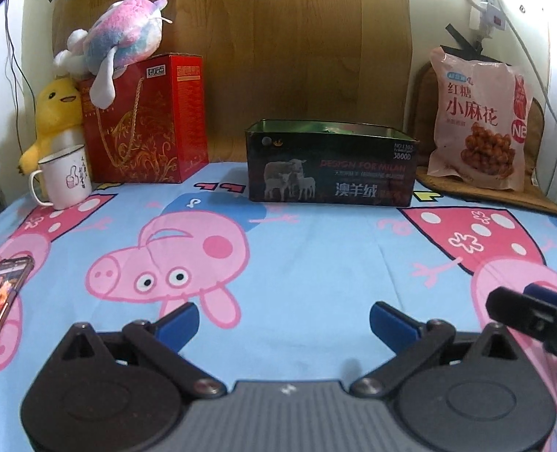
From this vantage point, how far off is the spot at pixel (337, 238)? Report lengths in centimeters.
24.7 cm, roughly.
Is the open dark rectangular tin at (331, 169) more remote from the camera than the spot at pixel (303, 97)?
no
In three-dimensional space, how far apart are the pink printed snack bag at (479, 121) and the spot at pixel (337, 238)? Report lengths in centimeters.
About 33.2 cm apart.
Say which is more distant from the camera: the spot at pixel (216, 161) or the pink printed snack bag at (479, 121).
Looks like the spot at pixel (216, 161).
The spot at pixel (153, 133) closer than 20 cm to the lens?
no
